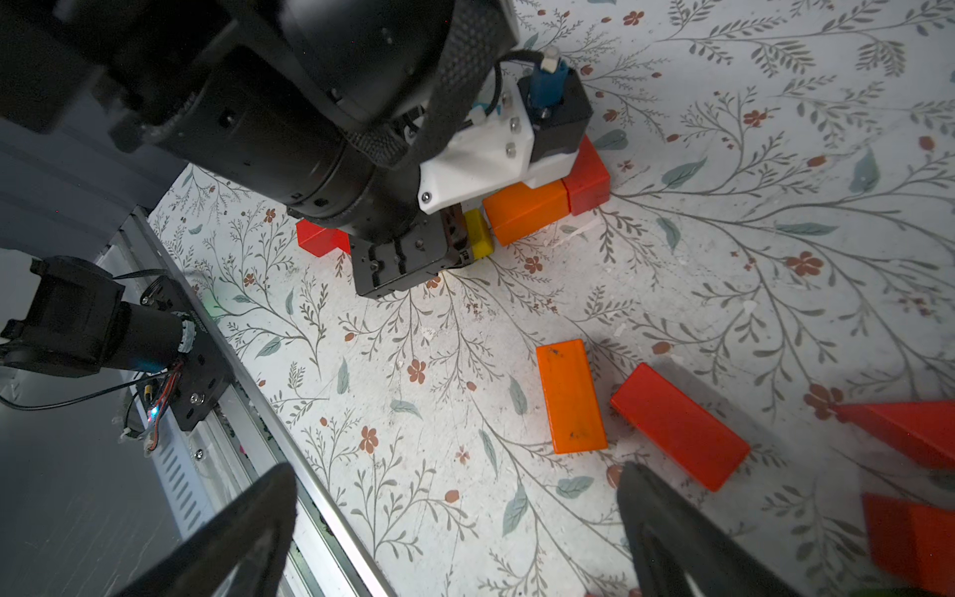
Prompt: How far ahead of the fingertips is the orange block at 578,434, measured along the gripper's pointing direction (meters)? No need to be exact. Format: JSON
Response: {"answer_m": 0.08}

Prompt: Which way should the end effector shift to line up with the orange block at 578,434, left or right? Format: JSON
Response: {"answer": "right"}

